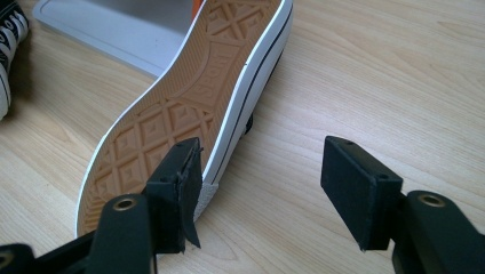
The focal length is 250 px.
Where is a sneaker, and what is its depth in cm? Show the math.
Position in the image: (197, 103)
Edge pixels: (140, 96), (236, 142)
Size in pixels = √((236 − 140)² + (142 − 96)²) = 106 px
Actual size ≈ 7.8 cm
Depth = focal length × actual size ÷ size in pixels = 250 × 7.8 ÷ 106 = 18.4 cm
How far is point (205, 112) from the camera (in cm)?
16.3
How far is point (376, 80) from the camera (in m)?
0.228
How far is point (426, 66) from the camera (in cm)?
22.7
